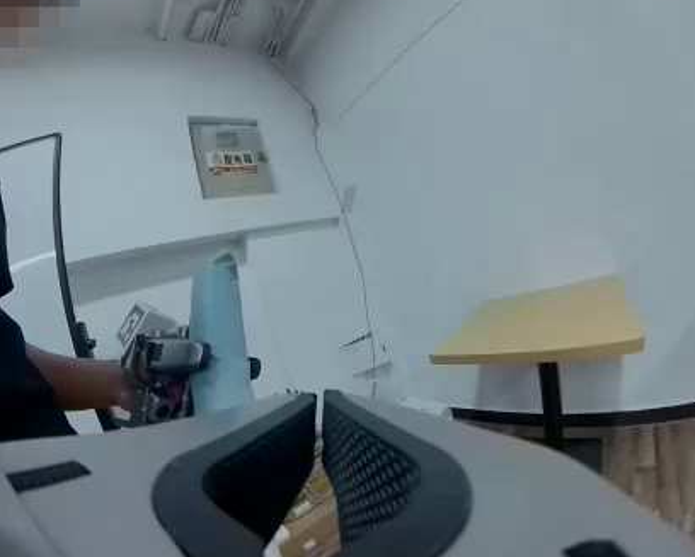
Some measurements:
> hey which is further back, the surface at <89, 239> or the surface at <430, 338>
surface at <430, 338>
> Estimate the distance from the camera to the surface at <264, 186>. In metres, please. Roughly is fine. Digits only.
1.4
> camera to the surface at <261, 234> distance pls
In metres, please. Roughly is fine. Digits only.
1.4
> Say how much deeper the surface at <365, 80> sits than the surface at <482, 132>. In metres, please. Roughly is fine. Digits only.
0.3
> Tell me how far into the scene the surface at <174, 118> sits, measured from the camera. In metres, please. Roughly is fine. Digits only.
1.1
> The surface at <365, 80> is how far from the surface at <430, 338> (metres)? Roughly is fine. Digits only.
1.7
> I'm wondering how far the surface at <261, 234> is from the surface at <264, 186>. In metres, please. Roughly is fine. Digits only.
0.3
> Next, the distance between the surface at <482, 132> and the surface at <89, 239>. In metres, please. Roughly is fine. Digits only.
1.9
